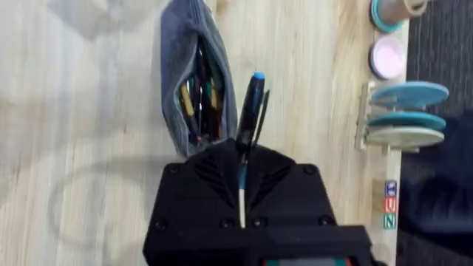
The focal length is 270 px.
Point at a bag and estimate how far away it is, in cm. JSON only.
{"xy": [197, 95], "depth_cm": 39.2}
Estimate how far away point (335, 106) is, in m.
0.504
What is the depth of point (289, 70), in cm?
47.4
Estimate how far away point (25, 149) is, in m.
0.355
